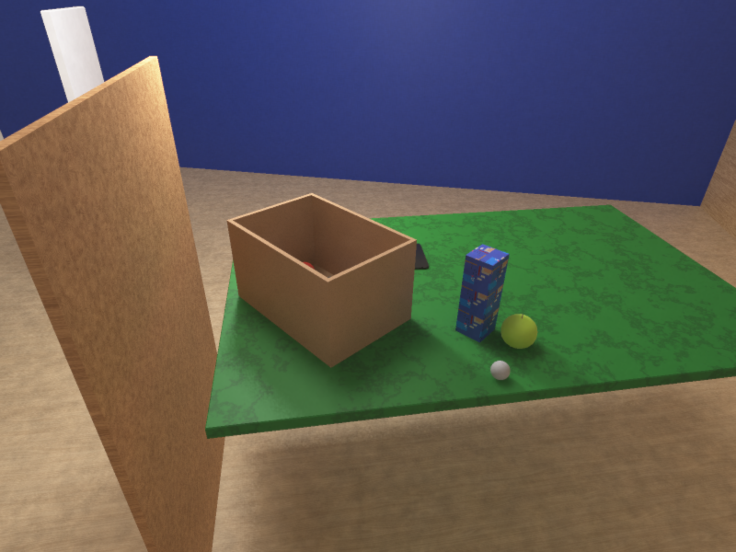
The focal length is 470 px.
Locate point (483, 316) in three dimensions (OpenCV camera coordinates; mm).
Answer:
(260, 90, 1063)

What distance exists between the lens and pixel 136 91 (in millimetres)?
1124

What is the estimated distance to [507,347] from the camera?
109.0cm

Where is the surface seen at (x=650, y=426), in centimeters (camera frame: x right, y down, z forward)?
(120.4, 64.0, 201.2)

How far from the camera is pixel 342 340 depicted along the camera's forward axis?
3.334 ft

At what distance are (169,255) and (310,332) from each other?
1.750 ft

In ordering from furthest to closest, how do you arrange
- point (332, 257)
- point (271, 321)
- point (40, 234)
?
1. point (332, 257)
2. point (271, 321)
3. point (40, 234)

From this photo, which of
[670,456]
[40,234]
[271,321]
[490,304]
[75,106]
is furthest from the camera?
[670,456]

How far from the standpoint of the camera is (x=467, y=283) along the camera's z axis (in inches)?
41.66

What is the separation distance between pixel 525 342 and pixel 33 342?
2.494 m

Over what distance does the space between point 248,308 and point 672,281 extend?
1.183 meters

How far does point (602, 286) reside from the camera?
4.320 feet

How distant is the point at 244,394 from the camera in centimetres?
95.6

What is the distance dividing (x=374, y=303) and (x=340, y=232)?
281 mm

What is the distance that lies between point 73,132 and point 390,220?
3.469 feet

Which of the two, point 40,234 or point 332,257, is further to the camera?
point 332,257

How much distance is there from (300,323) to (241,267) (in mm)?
241

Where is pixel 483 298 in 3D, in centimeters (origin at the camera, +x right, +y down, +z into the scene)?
(25.5, 5.0, 104.4)

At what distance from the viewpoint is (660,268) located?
1407 millimetres

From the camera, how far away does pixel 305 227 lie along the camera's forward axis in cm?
131.6

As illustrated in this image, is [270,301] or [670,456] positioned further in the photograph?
[670,456]

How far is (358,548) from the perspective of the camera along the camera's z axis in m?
1.561

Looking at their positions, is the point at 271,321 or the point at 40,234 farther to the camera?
the point at 271,321
